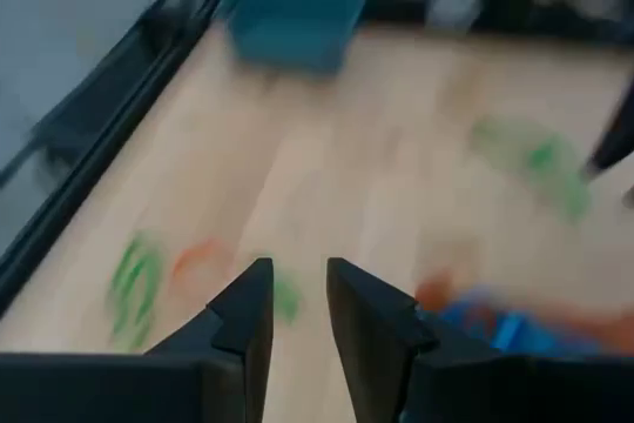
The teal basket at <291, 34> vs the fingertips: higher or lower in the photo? higher
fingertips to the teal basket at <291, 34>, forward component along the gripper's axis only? 37.1 cm
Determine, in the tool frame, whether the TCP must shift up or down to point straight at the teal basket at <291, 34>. up
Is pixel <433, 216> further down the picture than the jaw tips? no
